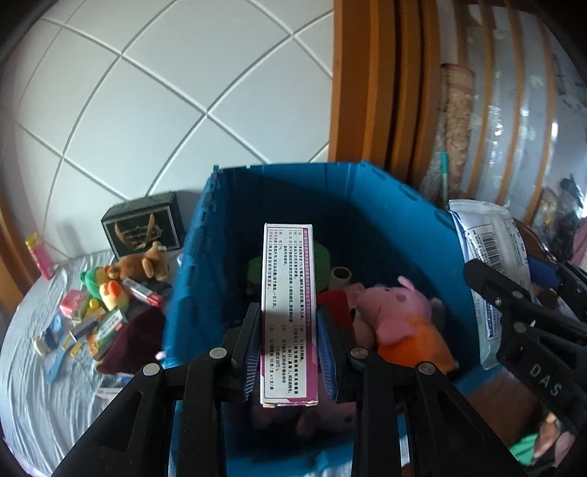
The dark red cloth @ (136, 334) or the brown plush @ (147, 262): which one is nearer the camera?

The dark red cloth.

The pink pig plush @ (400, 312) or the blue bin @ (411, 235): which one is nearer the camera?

The pink pig plush.

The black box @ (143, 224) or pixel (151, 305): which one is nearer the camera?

Pixel (151, 305).

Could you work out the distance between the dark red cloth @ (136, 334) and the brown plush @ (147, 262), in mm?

About 210 millimetres.

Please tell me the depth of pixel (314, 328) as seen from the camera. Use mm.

It's 102 millimetres away.

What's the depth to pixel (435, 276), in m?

About 0.343 metres.

